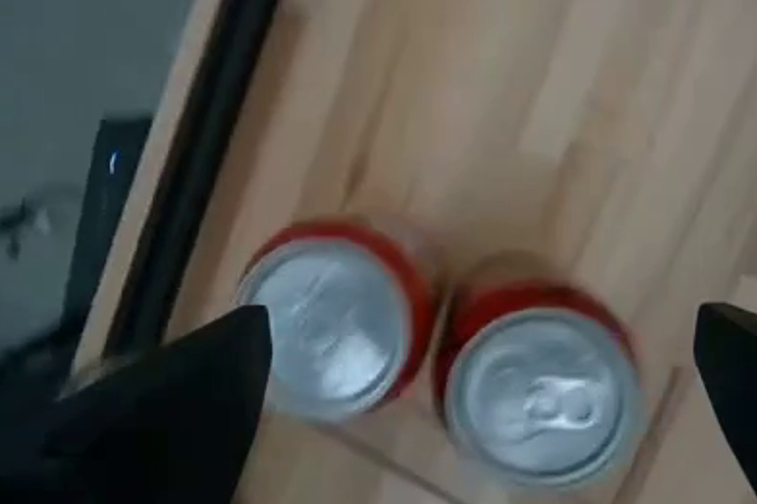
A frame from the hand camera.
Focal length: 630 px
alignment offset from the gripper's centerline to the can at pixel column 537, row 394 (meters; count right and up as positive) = (0.023, -0.051)
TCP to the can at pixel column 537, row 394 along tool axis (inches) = 2.2
